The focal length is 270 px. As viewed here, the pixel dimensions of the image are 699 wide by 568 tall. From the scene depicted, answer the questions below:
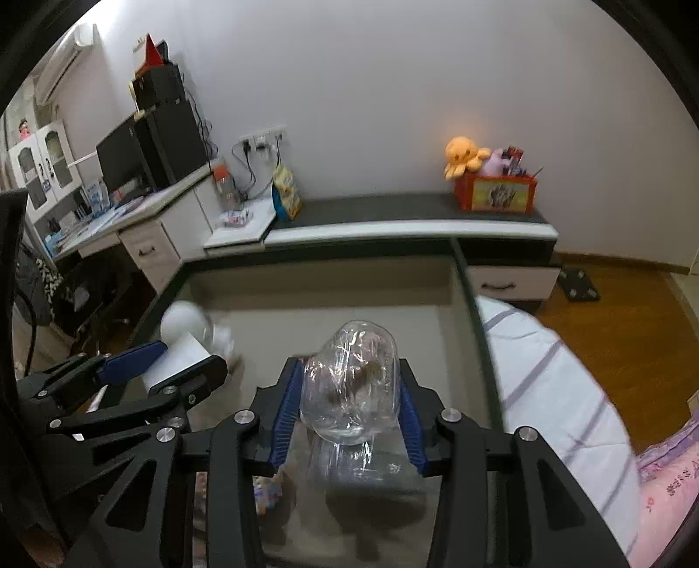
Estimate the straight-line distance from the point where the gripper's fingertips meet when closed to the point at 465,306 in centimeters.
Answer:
9.6

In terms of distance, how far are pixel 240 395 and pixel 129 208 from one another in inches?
48.10

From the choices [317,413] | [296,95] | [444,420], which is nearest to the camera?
[444,420]

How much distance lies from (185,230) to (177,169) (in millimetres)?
279

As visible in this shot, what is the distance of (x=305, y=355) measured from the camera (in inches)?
8.24

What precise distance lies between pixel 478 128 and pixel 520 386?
3.672 ft

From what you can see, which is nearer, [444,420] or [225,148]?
[444,420]

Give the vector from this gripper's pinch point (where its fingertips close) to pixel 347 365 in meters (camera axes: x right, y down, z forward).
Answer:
(0.000, -0.008, -0.014)

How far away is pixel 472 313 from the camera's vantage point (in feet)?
0.513

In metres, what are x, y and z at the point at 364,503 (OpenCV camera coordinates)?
(0.012, 0.117, 0.122)

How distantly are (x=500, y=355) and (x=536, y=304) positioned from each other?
3.575 feet

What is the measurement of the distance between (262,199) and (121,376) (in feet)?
4.084

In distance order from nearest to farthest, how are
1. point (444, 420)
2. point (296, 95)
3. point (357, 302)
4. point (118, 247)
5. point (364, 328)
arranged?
point (444, 420), point (364, 328), point (357, 302), point (296, 95), point (118, 247)

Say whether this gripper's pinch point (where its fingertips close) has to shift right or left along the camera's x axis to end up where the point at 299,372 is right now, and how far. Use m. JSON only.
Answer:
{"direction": "left", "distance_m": 0.020}

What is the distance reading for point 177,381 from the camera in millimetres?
113

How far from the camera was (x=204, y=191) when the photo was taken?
990mm

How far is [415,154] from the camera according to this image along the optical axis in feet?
3.245

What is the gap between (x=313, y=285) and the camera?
0.249 metres

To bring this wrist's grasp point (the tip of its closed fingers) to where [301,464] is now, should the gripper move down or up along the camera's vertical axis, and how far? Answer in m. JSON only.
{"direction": "down", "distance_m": 0.066}

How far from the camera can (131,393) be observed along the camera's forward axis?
165mm

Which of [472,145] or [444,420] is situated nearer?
[444,420]

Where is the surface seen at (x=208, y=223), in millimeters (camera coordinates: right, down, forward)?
(-593, -330, 1038)

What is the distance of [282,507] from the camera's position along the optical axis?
124mm

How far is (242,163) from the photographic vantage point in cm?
109.1

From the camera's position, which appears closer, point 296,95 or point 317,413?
point 317,413

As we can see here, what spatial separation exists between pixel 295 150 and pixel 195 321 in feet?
3.626

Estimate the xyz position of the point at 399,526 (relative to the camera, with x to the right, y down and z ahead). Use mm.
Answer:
(31, 126, 108)
